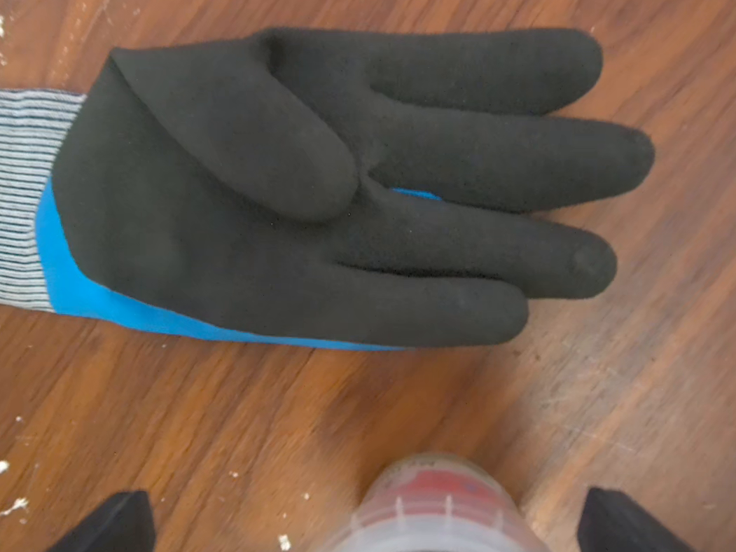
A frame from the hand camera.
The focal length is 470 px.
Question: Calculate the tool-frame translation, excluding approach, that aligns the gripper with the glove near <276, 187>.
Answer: 1.1 in to the left and 1.5 in up

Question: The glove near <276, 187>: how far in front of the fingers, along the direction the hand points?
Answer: 3.2 in

